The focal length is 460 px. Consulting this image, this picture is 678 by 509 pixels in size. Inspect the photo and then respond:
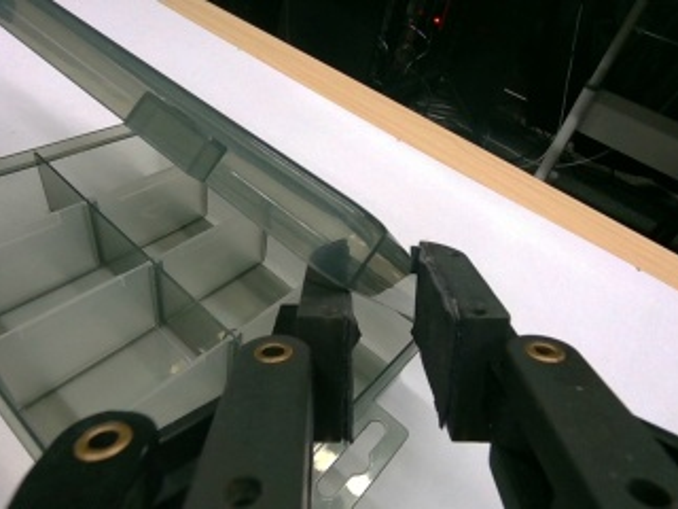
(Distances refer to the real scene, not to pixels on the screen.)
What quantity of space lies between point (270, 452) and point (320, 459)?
10.6 centimetres

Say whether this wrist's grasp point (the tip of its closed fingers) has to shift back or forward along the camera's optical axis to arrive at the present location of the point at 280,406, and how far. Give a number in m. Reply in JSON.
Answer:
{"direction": "back", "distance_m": 0.054}

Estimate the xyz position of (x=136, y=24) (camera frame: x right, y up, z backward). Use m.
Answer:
(-0.200, 0.228, -0.456)

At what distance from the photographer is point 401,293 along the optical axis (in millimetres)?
99

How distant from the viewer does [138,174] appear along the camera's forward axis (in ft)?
0.900

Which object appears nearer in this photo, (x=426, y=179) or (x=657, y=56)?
(x=426, y=179)

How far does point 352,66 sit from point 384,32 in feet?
0.498

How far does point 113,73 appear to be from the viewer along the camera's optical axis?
0.422ft

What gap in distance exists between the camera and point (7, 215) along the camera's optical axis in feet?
0.744

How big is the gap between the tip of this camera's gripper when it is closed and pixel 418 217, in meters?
0.205

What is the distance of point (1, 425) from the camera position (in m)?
0.170

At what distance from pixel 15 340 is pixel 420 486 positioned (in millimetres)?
157

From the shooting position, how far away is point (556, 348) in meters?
0.071

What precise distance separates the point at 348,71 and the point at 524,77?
657mm

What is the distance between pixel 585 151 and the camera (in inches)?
66.11

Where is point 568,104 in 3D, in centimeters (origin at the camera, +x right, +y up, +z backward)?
(82.9, 53.8, -163.8)

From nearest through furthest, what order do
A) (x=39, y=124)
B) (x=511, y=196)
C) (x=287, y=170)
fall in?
(x=287, y=170) → (x=39, y=124) → (x=511, y=196)

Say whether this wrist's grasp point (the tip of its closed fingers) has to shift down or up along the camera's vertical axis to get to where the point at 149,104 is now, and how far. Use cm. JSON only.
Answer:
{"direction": "up", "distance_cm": 4.1}

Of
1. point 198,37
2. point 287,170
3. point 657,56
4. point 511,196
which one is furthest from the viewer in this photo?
point 657,56

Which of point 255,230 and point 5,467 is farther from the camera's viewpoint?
point 255,230

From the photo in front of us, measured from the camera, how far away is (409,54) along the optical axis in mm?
1806

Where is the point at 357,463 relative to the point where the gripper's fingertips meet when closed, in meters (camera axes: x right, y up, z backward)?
(-0.004, -0.062, -0.038)

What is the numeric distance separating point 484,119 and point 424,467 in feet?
6.017

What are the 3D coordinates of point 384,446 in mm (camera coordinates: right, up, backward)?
(15, -65, -155)

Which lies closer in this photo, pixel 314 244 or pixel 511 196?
pixel 314 244

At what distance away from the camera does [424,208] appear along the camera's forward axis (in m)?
0.318

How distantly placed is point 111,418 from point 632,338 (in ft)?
0.932
